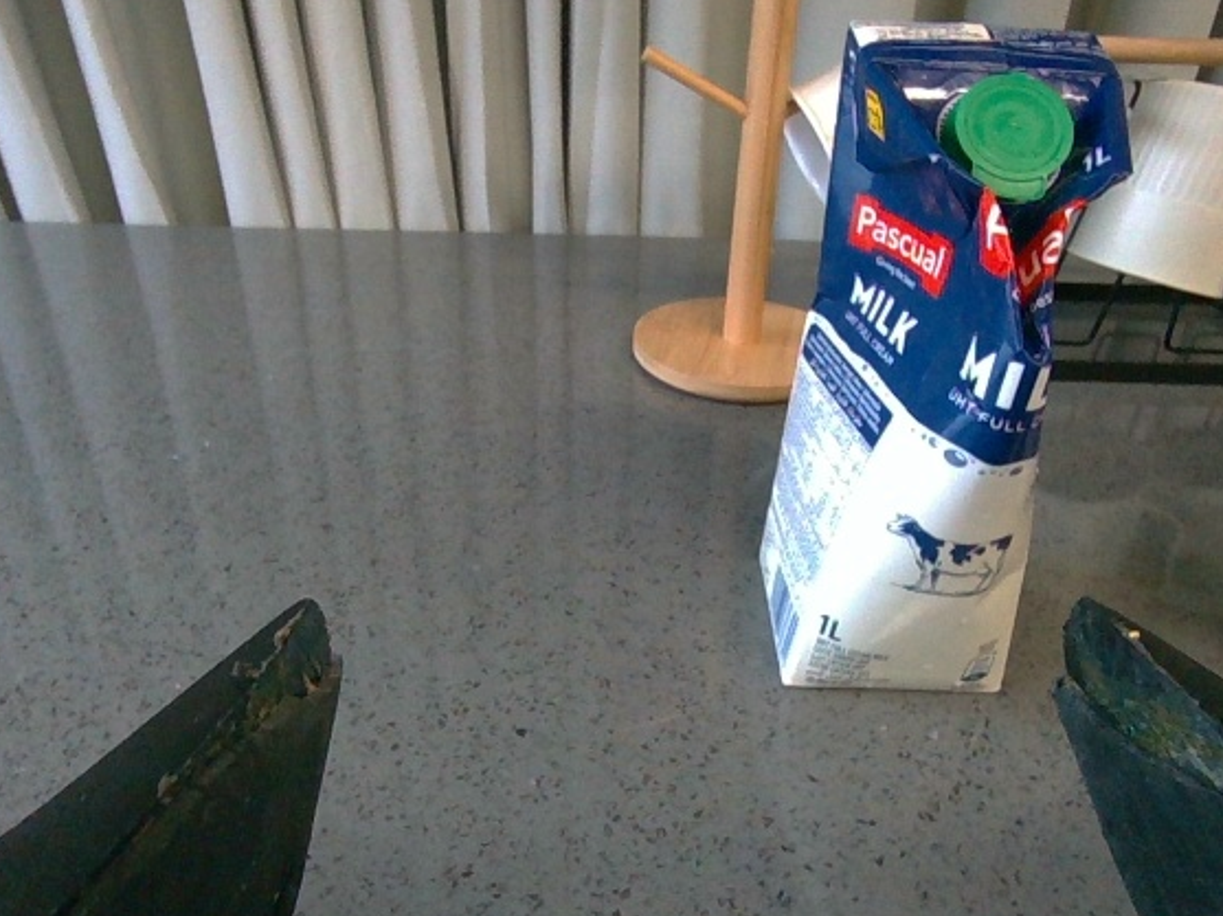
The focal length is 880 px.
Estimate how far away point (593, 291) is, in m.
0.624
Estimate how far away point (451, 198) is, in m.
0.722
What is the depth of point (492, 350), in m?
0.532
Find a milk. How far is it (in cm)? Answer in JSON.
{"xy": [923, 394], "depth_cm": 23.4}
